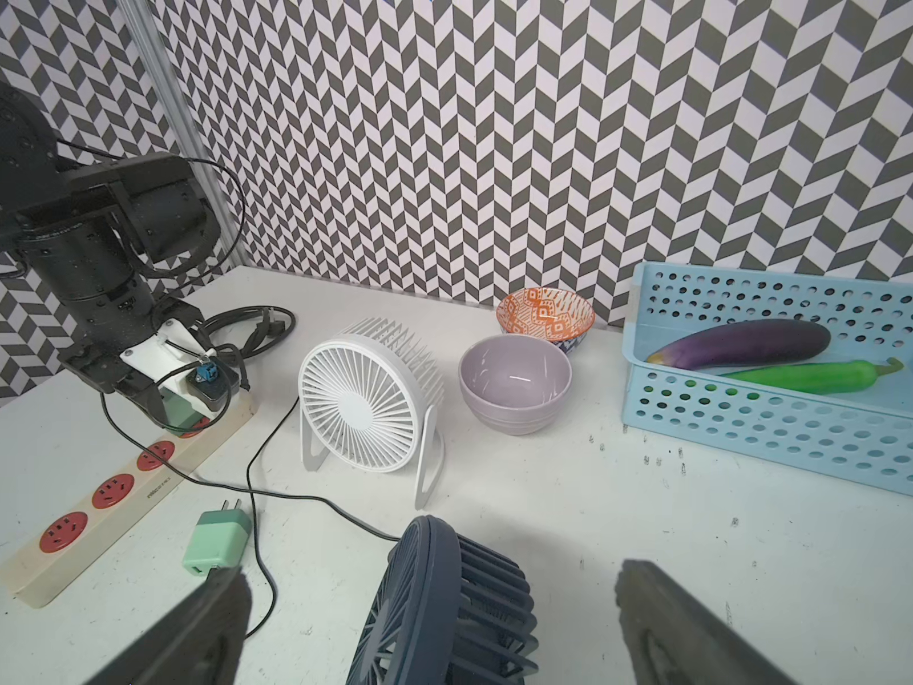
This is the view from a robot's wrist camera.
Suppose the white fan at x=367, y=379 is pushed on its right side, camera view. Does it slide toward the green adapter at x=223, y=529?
Yes
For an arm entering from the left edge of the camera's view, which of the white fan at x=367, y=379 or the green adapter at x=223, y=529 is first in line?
The green adapter
